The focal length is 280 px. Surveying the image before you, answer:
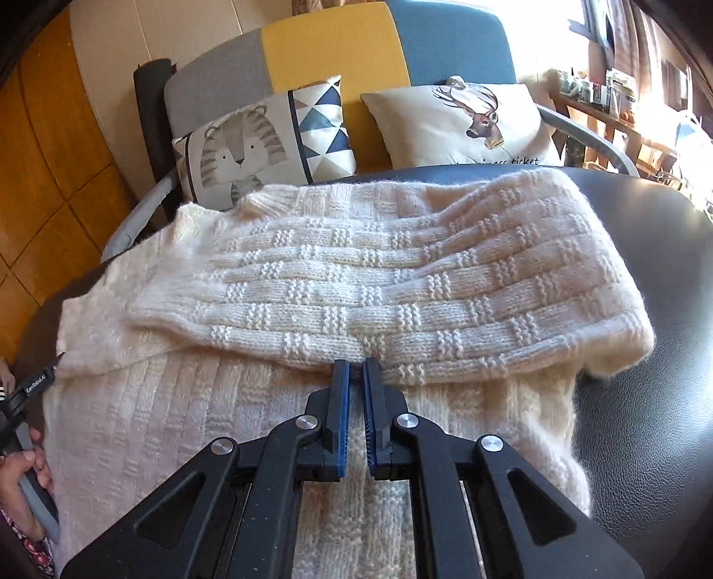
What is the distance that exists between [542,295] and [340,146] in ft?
2.198

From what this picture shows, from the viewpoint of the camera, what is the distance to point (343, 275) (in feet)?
0.546

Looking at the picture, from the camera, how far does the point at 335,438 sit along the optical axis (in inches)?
3.01

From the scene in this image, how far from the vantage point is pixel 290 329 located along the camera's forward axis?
0.476 feet

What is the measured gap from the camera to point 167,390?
14.2cm

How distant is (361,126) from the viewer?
0.679 m

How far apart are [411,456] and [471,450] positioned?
20mm

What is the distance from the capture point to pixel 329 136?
2.026 feet

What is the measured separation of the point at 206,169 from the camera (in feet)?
2.008

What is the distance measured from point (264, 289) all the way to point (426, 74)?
88.4 cm

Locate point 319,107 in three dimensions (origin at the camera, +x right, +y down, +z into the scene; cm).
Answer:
(-8.8, -49.1, 58.1)

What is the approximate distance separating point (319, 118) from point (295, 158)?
12.5cm

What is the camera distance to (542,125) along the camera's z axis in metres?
0.546

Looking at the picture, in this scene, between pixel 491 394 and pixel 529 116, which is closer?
pixel 491 394

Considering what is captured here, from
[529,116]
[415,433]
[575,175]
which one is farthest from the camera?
[529,116]

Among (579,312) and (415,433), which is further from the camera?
(579,312)

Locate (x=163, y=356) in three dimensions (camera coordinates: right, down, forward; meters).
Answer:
(-0.138, 0.043, 0.160)

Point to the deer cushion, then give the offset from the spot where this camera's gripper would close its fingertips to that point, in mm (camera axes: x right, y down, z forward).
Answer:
[468, 124], offset (295, -481, 430)
